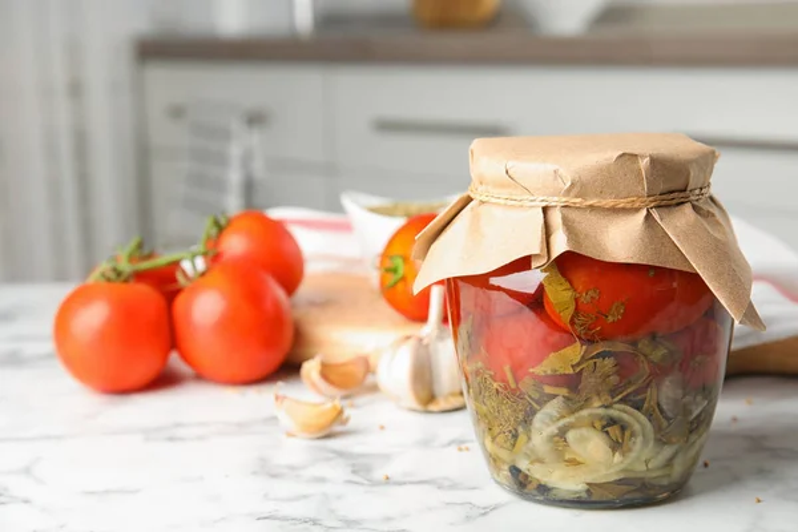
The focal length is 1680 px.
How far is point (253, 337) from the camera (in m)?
0.77
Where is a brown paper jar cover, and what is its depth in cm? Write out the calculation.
Position in the image: (592, 210)
Opposite edges: (451, 205), (728, 218)
Apparent span = sqrt((728 - 451)^2 + (218 - 205)^2) = 277 px
Physical span ≈ 10.0 cm
Distance = focal length * physical span / apparent span = 1680 * 10.0 / 277 = 60.6 cm
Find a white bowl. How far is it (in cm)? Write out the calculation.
Position in the image: (375, 222)
Opposite edges: (354, 233), (455, 196)
Apparent span = sqrt((455 - 354)^2 + (233 - 196)^2) = 108 px
Physical span ≈ 5.6 cm
Distance = focal length * physical span / apparent span = 1680 * 5.6 / 108 = 87.1 cm
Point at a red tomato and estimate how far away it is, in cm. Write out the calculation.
Position in the image: (628, 298)
Opposite edges: (544, 294), (710, 303)
Apparent span = sqrt((710 - 544)^2 + (303 - 294)^2) = 166 px
Physical span ≈ 6.0 cm
Distance = focal length * physical span / apparent span = 1680 * 6.0 / 166 = 60.7 cm
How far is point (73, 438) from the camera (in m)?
0.71
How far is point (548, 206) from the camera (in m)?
0.60
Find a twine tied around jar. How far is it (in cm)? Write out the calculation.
Position in the image: (591, 204)
Opposite edges: (474, 198), (710, 193)
Apparent span = sqrt((710 - 474)^2 + (198 - 193)^2) = 236 px
Physical span ≈ 8.5 cm
Distance = focal length * physical span / apparent span = 1680 * 8.5 / 236 = 60.5 cm
